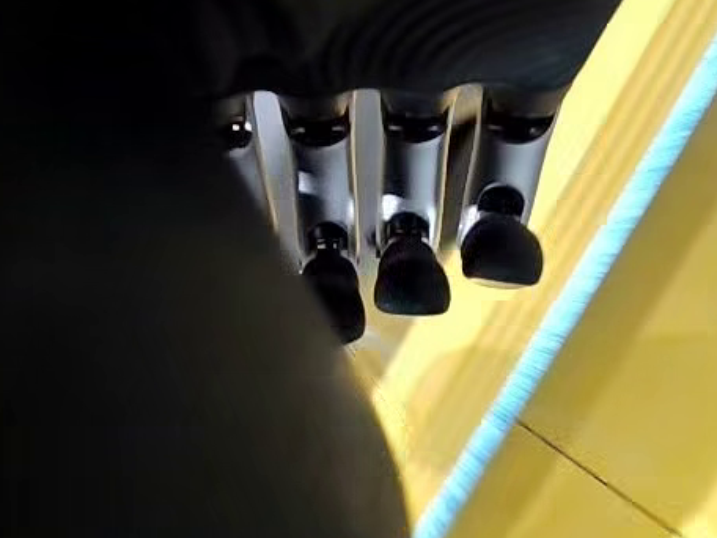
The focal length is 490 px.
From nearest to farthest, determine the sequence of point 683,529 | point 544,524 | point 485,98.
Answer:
point 485,98, point 683,529, point 544,524

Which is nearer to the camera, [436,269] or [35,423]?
[35,423]

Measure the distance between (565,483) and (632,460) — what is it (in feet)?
0.296

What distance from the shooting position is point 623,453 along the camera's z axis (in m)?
0.543

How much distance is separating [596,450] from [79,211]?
65.7 cm

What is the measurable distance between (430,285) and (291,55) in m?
0.070

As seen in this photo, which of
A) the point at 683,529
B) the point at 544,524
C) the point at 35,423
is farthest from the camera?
the point at 544,524

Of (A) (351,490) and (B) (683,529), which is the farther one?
(B) (683,529)

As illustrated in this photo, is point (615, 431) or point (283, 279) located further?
point (615, 431)

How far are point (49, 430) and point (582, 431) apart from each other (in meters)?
0.676

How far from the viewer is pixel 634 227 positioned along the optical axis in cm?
71.4

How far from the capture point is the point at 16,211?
47 millimetres

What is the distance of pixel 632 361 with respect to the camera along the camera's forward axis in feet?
1.965

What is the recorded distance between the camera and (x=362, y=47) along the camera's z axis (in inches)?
2.77

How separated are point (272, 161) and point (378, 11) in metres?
0.078

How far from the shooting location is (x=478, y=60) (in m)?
0.076

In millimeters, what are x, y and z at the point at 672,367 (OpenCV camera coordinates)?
(361, 113, 548)

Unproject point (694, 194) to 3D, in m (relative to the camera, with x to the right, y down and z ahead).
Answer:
(0.442, -0.098, 0.650)

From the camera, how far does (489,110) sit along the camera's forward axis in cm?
11.1

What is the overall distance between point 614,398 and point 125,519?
66.3cm

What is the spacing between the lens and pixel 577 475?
574 mm

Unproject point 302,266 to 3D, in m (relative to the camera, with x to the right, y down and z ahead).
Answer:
(-0.016, 0.000, 0.142)

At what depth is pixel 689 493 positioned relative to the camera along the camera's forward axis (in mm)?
459
